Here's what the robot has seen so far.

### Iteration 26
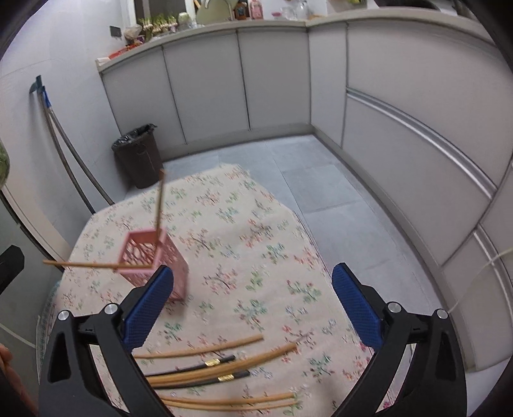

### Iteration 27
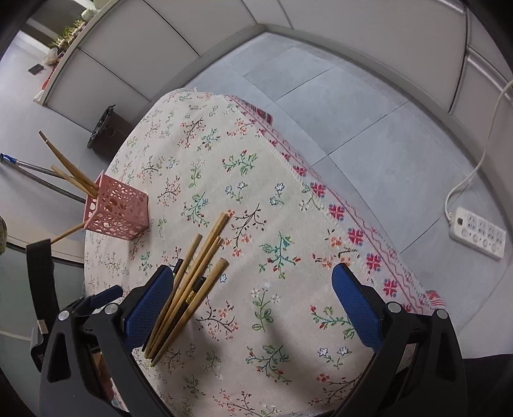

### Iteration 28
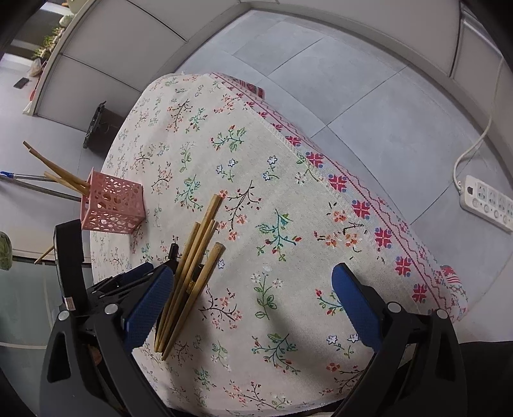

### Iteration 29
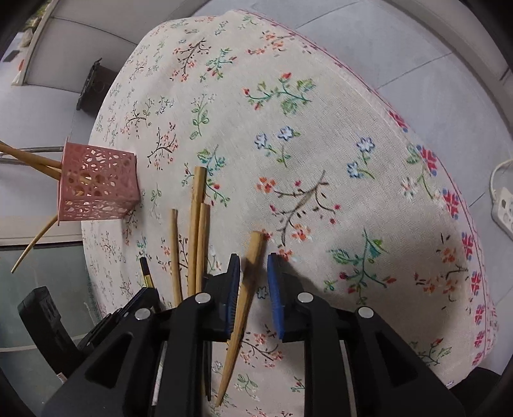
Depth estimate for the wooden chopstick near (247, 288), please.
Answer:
Around 0.129 metres
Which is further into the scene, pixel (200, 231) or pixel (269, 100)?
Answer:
Pixel (200, 231)
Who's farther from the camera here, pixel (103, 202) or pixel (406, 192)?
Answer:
Pixel (103, 202)
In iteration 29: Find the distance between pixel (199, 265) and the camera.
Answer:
Around 0.149 metres
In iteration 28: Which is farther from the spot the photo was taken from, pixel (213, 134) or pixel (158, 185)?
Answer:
Pixel (158, 185)
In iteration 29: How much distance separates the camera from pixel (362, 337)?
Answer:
Around 0.050 metres
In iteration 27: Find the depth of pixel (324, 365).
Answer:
Around 0.130 metres
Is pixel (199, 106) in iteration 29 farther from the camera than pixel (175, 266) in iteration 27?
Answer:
No
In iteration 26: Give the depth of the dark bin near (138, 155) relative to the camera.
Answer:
Around 0.861 metres
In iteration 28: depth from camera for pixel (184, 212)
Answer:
Around 0.234 metres
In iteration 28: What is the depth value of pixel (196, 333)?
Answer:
Around 0.201 metres
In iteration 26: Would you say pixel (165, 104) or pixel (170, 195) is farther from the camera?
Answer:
Pixel (165, 104)
